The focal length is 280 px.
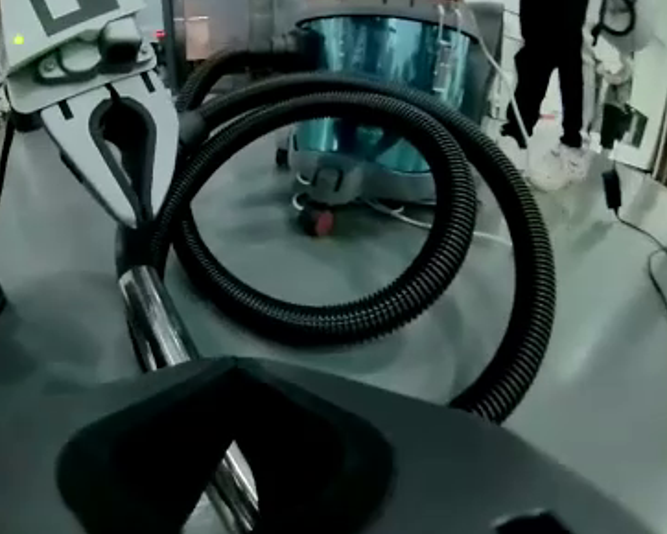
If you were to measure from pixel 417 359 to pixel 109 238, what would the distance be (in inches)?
18.84

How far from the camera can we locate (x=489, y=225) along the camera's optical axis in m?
0.56

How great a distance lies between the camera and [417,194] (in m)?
0.48

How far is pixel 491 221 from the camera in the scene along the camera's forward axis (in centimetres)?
57.2

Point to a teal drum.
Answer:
[386, 43]

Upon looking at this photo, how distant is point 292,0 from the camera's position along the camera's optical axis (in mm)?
1816

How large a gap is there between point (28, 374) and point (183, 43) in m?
2.76

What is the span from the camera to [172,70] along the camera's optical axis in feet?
5.96

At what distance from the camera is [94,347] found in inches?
8.93

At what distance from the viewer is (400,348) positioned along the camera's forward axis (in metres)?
0.32

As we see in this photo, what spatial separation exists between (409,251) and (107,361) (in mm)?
440

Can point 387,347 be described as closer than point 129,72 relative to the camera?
No

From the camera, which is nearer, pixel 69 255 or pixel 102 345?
pixel 102 345

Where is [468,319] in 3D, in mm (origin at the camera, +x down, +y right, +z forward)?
(68, 175, 370)

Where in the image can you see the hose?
[467,205]

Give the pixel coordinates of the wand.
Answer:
(152, 317)

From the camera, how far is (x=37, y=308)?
0.23 meters

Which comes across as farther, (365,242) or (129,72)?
(365,242)

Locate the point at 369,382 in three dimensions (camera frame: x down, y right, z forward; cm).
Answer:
(11.3, 3.9, 28.1)

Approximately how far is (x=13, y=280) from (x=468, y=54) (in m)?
0.79
